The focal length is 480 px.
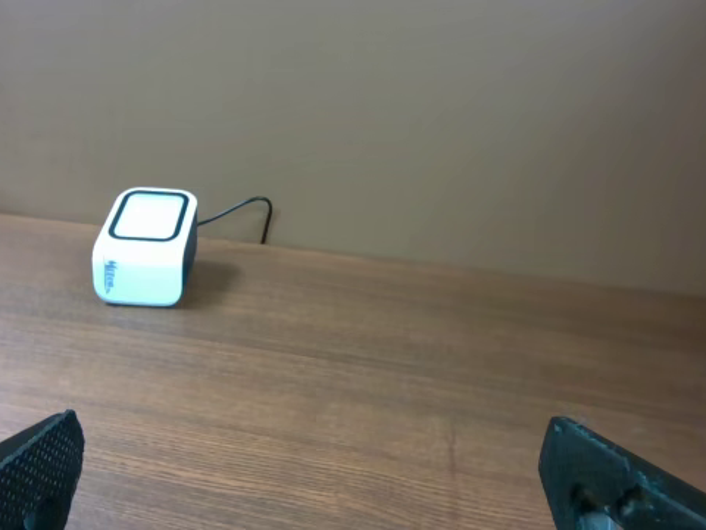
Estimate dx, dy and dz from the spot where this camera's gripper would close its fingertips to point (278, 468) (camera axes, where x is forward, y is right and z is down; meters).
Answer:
(0.219, -0.041, 0.101)

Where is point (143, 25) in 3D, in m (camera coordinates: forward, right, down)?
(0.527, -0.242, -0.276)

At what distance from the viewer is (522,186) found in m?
0.591

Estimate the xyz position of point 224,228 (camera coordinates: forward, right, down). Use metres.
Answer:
(0.633, -0.175, -0.049)

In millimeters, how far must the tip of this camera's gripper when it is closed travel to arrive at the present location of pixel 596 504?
50

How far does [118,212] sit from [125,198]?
0.026 m

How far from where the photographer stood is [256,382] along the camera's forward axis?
1.273ft

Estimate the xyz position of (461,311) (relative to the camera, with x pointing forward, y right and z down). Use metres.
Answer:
(0.538, 0.117, 0.051)

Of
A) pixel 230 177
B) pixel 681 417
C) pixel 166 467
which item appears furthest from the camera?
pixel 230 177

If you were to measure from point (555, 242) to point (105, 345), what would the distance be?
1.736 ft

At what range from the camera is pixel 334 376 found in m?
0.409

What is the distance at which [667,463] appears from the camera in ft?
1.218

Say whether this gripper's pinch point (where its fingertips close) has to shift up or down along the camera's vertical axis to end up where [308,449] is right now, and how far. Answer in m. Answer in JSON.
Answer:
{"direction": "down", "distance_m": 0.094}

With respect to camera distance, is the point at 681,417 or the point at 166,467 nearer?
the point at 166,467

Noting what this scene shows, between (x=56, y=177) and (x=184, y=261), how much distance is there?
300 millimetres

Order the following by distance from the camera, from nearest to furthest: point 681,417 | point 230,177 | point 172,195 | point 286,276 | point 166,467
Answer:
point 166,467 → point 681,417 → point 172,195 → point 286,276 → point 230,177

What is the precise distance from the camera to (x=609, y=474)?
7.7 cm

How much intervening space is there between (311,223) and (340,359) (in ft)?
0.802

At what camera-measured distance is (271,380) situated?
0.392m

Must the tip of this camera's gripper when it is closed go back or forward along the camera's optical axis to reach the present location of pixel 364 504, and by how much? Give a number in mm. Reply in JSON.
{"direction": "forward", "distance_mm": 204}

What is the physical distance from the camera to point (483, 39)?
0.521 m

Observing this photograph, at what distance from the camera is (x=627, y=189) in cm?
58.8

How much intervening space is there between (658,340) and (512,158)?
25.0 centimetres

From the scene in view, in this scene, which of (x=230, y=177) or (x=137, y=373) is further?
(x=230, y=177)

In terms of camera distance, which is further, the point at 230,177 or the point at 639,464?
the point at 230,177

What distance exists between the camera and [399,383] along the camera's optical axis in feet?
1.345

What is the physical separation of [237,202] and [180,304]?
0.185 m
